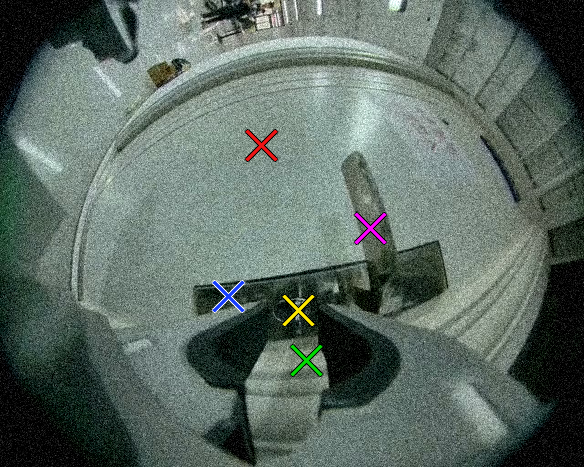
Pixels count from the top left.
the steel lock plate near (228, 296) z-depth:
14.2 cm
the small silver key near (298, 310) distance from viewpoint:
12.8 cm
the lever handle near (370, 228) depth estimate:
9.4 cm
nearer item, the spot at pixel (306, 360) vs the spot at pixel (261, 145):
the spot at pixel (306, 360)
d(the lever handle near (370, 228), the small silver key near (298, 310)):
10.3 cm
